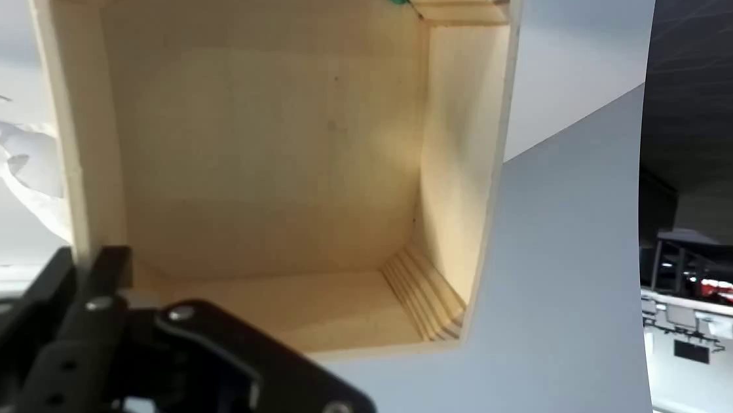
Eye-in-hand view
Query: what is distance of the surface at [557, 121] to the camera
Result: About 0.52 m
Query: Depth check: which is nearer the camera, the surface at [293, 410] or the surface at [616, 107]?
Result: The surface at [293, 410]
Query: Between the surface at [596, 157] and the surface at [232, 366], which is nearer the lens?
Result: The surface at [232, 366]
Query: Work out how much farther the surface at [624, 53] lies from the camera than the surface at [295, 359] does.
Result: About 0.32 m
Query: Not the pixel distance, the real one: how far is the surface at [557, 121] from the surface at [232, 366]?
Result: About 0.49 m
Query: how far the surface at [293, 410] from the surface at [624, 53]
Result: About 0.44 m
